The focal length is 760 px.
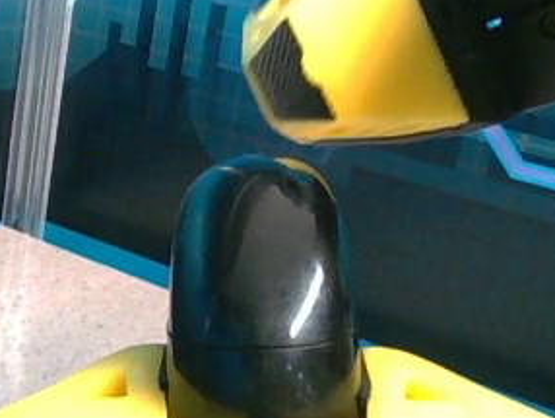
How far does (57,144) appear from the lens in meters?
0.910

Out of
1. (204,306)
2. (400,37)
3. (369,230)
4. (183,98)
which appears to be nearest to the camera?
(204,306)

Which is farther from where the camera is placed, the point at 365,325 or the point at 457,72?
the point at 365,325

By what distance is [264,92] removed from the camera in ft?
0.480

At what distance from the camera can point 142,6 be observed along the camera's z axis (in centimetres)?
82.3

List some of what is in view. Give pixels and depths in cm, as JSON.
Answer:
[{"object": "black case", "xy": [259, 374], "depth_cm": 7.5}]

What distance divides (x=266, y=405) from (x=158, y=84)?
791 millimetres

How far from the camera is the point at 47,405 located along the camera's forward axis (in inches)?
3.13

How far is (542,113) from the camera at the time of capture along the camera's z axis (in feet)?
2.252

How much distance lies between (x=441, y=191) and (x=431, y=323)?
0.134 meters

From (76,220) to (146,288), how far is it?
0.581 ft

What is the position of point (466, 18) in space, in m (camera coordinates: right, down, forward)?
(0.048, -0.048, 0.188)

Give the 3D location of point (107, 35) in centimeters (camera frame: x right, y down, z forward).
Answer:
(-19.5, -19.8, 84.8)

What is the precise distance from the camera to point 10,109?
876mm

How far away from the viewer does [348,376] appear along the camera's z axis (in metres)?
0.080

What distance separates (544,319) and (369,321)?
0.171 metres

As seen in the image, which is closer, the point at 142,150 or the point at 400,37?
the point at 400,37

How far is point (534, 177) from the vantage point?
2.309ft
